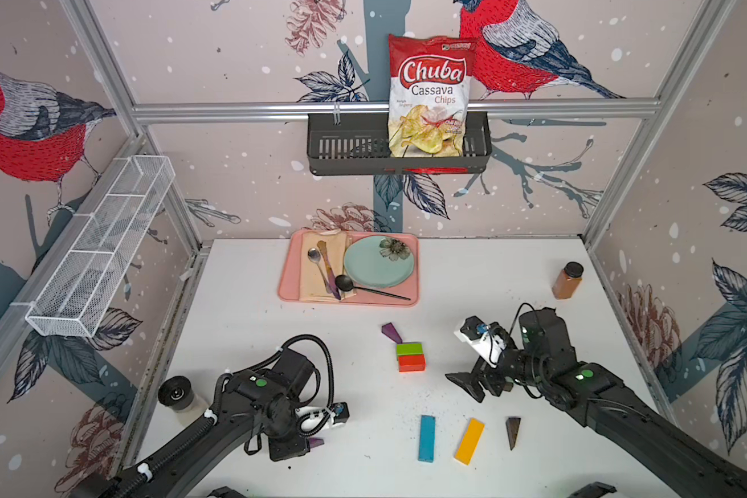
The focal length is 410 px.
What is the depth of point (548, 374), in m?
0.627
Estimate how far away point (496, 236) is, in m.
1.273
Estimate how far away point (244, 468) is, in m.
0.835
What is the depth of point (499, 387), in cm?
73.0
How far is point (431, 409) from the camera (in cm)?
90.5
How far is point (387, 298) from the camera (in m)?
1.091
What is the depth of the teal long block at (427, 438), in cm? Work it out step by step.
Opposite edges: (427, 414), (427, 462)
Actual span ≈ 9.4 cm
Span in pixels = 462 - 414 = 48 px
Distance from the camera = focal length × actual span / span in pixels = 410 × 9.4 / 48 = 80.3 cm
